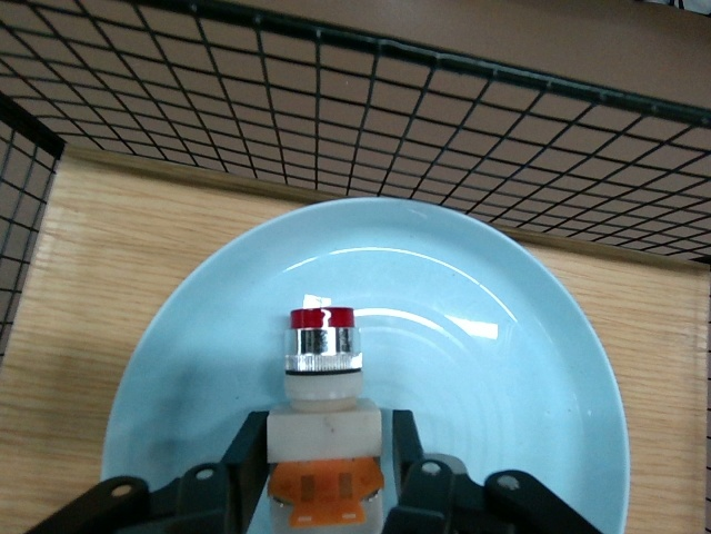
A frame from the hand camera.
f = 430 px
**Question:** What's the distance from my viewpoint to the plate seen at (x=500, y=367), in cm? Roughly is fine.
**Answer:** About 18 centimeters

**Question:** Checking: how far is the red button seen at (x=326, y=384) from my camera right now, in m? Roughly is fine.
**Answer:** About 0.14 meters

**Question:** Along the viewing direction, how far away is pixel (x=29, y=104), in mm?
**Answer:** About 329 millimeters

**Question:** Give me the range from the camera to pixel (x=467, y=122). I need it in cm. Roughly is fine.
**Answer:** About 37 centimeters

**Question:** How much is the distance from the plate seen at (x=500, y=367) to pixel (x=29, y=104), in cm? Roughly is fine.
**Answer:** About 39 centimeters

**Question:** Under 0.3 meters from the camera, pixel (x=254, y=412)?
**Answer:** Yes

